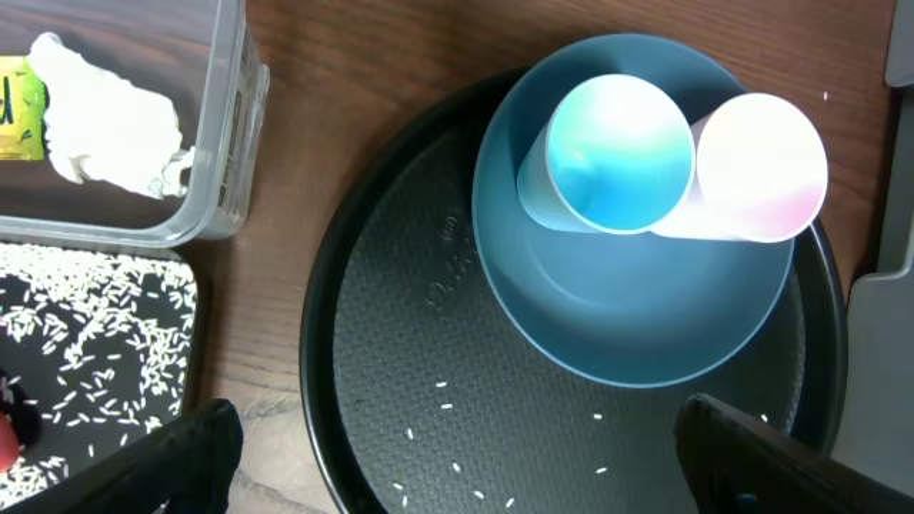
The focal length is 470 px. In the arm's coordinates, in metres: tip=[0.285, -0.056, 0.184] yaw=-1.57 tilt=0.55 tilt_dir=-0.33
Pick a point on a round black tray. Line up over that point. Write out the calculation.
Round black tray: pixel (407, 329)
Spot straight below the gripper: (395, 333)
Error right in the image ≈ 0.008 m
Error up in the image ≈ 0.003 m
Image right, in the arm's axes = (cos(yaw), sin(yaw)) = (cos(-1.57), sin(-1.57)) = (0.001, -1.000)
Image up, in the arm's axes = (-sin(yaw), cos(yaw)) = (1.000, 0.001)
Move = error right × image right + error up × image up = 0.008 × (0.001, -1.000) + 0.003 × (1.000, 0.001) = (0.003, -0.008) m
Goal = tip + move = (0.285, -0.056) + (0.003, -0.008) = (0.288, -0.064) m
Distance to move = √(0.003² + (-0.008)²) = 0.009 m
Lined up already (within 0.02 m)? 0.009 < 0.02, so yes
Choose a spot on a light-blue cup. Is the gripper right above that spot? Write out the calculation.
Light-blue cup: pixel (607, 166)
Spot straight below the gripper: (395, 333)
Error right in the image ≈ 0.118 m
Error up in the image ≈ 0.100 m
Image right, in the arm's axes = (cos(yaw), sin(yaw)) = (cos(-1.57), sin(-1.57)) = (0.001, -1.000)
Image up, in the arm's axes = (-sin(yaw), cos(yaw)) = (1.000, 0.001)
Move = error right × image right + error up × image up = 0.118 × (0.001, -1.000) + 0.100 × (1.000, 0.001) = (0.100, -0.118) m
Goal = tip + move = (0.285, -0.056) + (0.100, -0.118) = (0.385, -0.174) m
Distance to move = √(0.100² + (-0.118)²) = 0.155 m
Lined up (within 0.02 m)? 0.155 ≥ 0.02, so no
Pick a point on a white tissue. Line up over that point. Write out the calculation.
White tissue: pixel (112, 134)
Spot straight below the gripper: (395, 333)
Error right in the image ≈ -0.148 m
Error up in the image ≈ 0.103 m
Image right, in the arm's axes = (cos(yaw), sin(yaw)) = (cos(-1.57), sin(-1.57)) = (0.001, -1.000)
Image up, in the arm's axes = (-sin(yaw), cos(yaw)) = (1.000, 0.001)
Move = error right × image right + error up × image up = -0.148 × (0.001, -1.000) + 0.103 × (1.000, 0.001) = (0.103, 0.148) m
Goal = tip + move = (0.285, -0.056) + (0.103, 0.148) = (0.388, 0.092) m
Distance to move = √(0.103² + 0.148²) = 0.180 m
Lined up already (within 0.02 m)? 0.180 ≥ 0.02, so no
